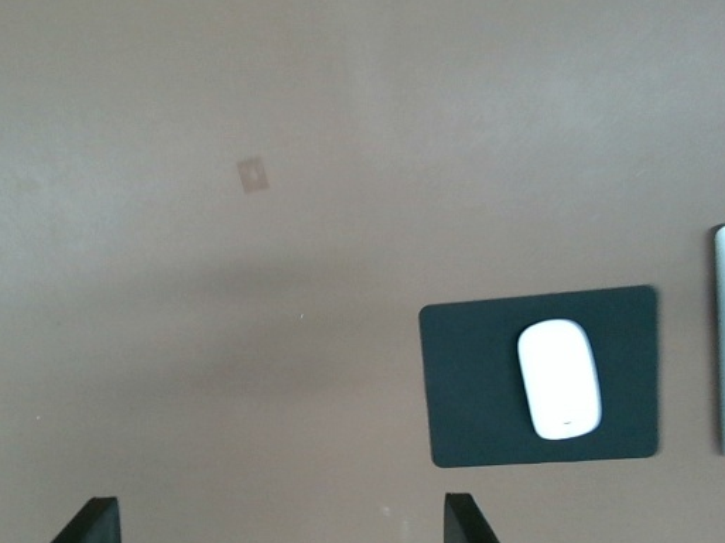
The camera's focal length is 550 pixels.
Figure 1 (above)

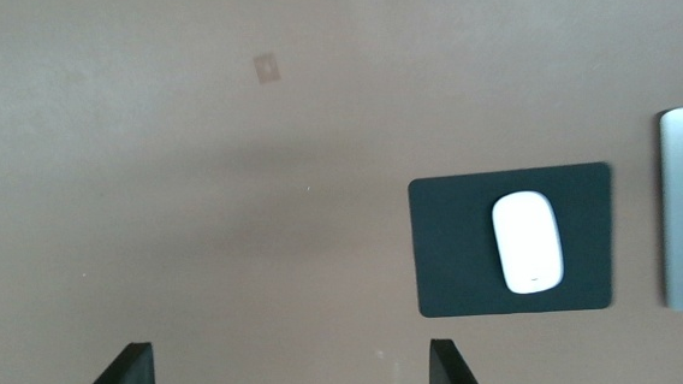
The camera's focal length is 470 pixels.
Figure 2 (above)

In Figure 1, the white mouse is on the right.
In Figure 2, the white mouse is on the right.
